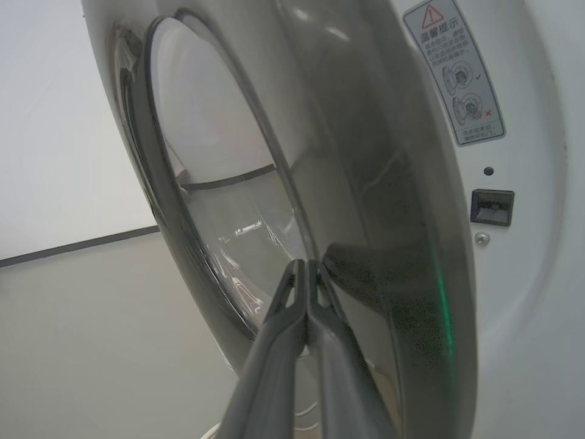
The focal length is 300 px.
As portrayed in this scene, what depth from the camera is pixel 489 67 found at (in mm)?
136

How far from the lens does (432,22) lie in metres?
0.145

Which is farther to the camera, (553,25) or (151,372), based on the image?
(151,372)

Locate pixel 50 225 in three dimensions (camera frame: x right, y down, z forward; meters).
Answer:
(-1.299, 0.031, 1.584)

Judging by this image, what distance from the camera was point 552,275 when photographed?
14.4 cm

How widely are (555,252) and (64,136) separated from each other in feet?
5.795

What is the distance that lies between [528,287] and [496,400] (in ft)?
0.302

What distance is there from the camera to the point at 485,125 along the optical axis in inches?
5.85

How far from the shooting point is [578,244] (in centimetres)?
13.0

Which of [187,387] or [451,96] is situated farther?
[187,387]

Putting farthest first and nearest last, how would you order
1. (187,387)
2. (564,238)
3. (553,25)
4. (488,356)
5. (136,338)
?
1. (136,338)
2. (187,387)
3. (488,356)
4. (564,238)
5. (553,25)

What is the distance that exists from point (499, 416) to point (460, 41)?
0.237 metres

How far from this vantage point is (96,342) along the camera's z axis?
87.0cm

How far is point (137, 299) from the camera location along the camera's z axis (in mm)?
1041

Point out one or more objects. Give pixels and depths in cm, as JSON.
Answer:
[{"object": "washing machine", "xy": [564, 305], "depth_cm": 14.4}]

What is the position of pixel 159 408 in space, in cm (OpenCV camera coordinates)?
(-28.0, 39.7, 62.2)

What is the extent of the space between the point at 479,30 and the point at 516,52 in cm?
2.0

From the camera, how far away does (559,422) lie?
6.71 inches
